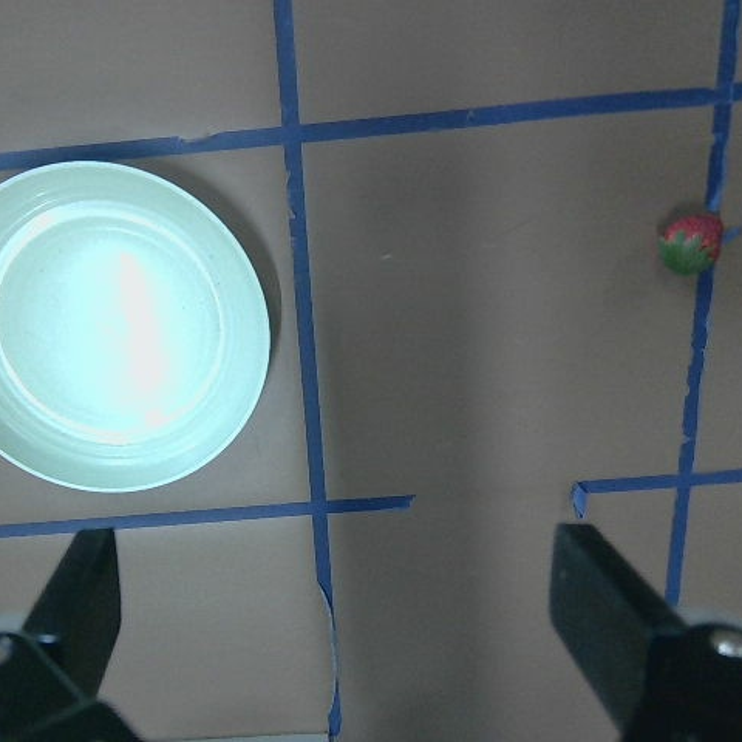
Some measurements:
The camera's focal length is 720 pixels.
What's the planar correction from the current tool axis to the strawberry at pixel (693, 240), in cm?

21 cm right / 6 cm up.

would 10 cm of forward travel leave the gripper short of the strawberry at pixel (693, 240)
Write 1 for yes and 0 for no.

1

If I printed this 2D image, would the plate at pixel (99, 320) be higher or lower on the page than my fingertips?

Higher.

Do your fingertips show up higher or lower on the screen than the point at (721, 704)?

Higher.

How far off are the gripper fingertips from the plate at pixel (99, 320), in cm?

Around 31 cm.

